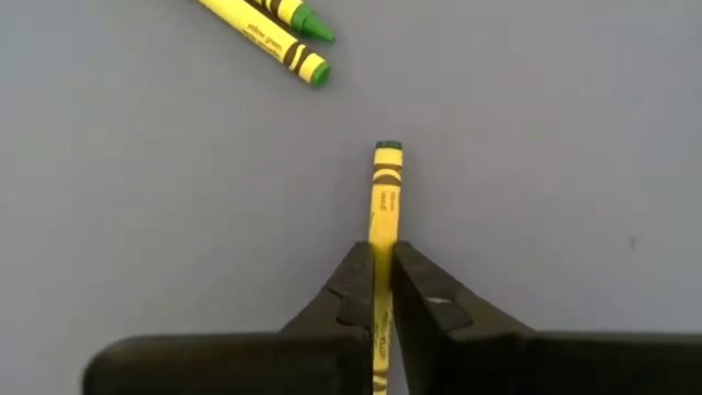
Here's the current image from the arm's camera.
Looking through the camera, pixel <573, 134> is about 4 in away.
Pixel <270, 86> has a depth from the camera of 4 in.
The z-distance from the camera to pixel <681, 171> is 4 in.
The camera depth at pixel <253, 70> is 4 in.
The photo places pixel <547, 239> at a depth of 4 in.
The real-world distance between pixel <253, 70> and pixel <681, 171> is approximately 5 in.
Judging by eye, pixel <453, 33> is 4 in from the camera.
